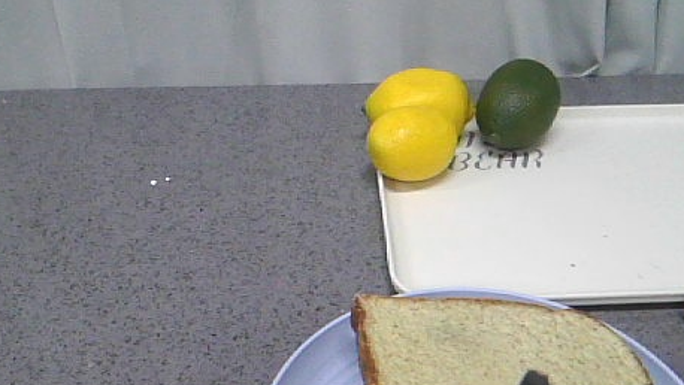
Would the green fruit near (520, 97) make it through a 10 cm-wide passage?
Yes
